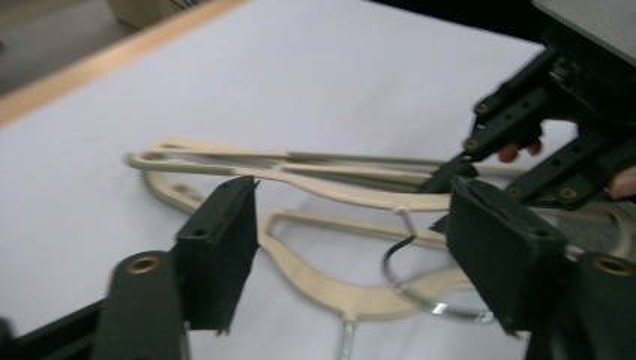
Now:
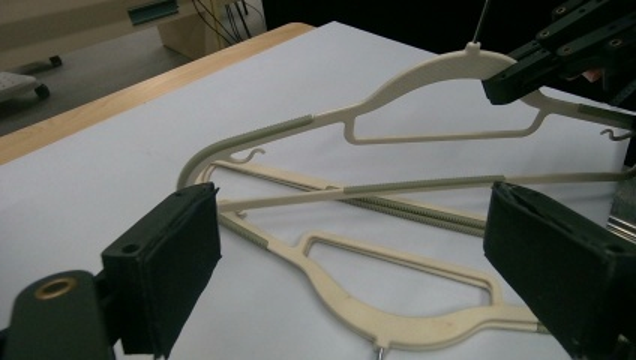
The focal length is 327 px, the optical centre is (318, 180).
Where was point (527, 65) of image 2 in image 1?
moved
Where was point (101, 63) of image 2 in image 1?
[46, 43]
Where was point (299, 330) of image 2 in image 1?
[264, 311]
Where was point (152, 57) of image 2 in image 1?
[103, 33]
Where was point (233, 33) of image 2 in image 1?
[190, 2]
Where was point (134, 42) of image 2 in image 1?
[81, 17]
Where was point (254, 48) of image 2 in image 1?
[207, 17]
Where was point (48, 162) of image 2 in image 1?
out of view
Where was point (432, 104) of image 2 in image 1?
[395, 67]
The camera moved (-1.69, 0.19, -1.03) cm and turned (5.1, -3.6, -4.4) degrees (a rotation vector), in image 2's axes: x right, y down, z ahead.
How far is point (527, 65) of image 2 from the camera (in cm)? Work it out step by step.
Same point in image 1: it moved, so can't triangulate
Depth: about 20.7 cm
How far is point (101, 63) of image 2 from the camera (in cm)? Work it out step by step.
Same point in image 1: (46, 43)
Lens distortion: small
With the camera's turn undone = (46, 43) rotated by (-5.1, 3.6, 4.4) degrees = (96, 64)
Parallax in x = 96 - 101 = -5 px, too small to triangulate
Depth: about 176.8 cm
